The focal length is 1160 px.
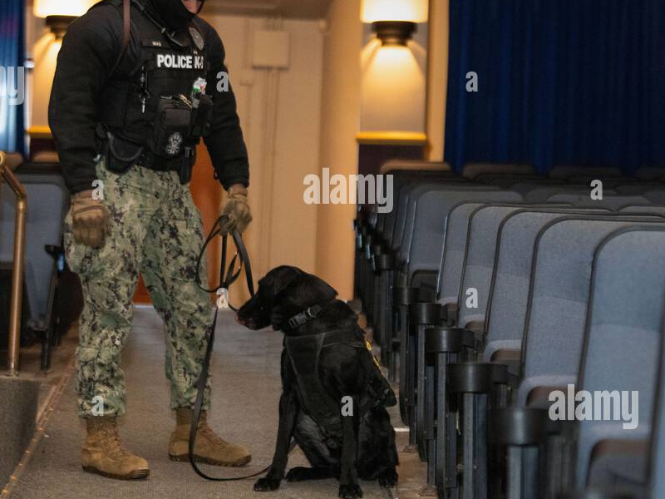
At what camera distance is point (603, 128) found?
28.8 ft

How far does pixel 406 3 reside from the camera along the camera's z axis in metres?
8.65

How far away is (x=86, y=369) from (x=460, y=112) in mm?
5909

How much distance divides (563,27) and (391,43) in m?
1.32

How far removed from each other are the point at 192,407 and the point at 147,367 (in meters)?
1.64

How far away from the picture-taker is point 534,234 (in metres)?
2.57

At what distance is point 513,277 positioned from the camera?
265 centimetres

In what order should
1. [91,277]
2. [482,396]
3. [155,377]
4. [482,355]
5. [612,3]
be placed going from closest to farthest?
[482,396]
[482,355]
[91,277]
[155,377]
[612,3]

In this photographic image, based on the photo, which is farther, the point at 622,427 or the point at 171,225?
the point at 171,225

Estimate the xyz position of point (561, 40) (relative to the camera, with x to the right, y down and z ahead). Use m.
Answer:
(1.74, -1.59, 8.77)

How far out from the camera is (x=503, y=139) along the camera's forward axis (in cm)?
881

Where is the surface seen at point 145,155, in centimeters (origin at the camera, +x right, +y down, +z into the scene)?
(-54, -27, 332)

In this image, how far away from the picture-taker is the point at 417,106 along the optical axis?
29.2 ft

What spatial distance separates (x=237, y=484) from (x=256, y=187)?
8.47m

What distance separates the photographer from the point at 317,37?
1159 centimetres

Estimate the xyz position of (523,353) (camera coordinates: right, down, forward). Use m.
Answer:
(0.37, 0.20, 2.27)

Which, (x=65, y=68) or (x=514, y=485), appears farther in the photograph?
(x=65, y=68)

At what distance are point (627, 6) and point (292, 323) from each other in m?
6.34

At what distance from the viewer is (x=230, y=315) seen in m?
7.48

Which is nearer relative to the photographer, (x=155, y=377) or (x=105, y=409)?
(x=105, y=409)

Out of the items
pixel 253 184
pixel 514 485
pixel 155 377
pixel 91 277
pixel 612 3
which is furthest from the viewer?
pixel 253 184

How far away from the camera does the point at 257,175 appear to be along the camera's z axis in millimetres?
11586

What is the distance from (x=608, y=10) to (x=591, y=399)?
7.44m
